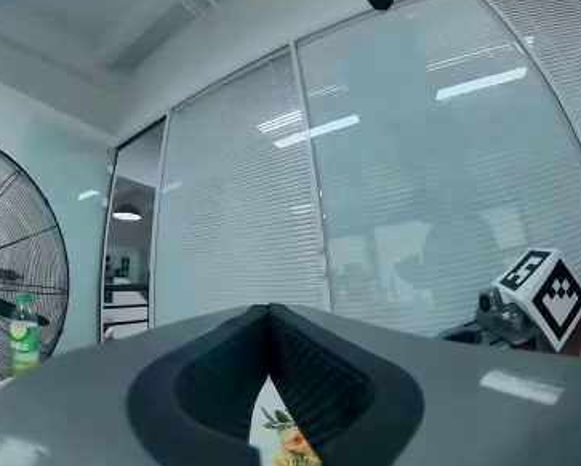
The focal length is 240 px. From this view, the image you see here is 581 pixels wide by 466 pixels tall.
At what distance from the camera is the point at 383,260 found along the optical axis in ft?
2.931

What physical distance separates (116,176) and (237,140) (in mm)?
1656

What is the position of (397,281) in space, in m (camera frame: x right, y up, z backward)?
(0.390, -0.183, -0.864)

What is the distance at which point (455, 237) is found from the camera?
0.790 meters

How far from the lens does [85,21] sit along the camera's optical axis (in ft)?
4.547

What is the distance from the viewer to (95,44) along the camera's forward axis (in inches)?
67.04

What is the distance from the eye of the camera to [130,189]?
2237mm

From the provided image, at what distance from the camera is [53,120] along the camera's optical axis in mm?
1444

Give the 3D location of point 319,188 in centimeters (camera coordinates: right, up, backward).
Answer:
(12.6, 19.2, -103.0)

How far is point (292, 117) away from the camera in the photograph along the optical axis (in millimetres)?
1139

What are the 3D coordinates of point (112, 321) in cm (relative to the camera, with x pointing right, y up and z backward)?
(-174.1, -95.5, -206.5)

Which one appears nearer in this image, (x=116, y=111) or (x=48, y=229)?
(x=48, y=229)

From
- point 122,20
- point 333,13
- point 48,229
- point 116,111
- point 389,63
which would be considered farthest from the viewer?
point 116,111

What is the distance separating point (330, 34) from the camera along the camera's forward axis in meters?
1.089

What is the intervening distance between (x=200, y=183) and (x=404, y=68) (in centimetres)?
126.7

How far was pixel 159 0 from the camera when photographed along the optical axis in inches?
53.97

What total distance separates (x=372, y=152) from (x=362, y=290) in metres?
0.553

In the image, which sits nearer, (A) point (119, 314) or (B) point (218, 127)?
(B) point (218, 127)

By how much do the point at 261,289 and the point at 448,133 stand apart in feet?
3.368

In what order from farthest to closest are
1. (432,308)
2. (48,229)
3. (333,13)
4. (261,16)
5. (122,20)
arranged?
(122,20) → (261,16) → (333,13) → (432,308) → (48,229)

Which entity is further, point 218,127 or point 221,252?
point 218,127

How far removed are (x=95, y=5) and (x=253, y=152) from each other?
2.441 metres

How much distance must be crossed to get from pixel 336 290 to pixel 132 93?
113.39 inches
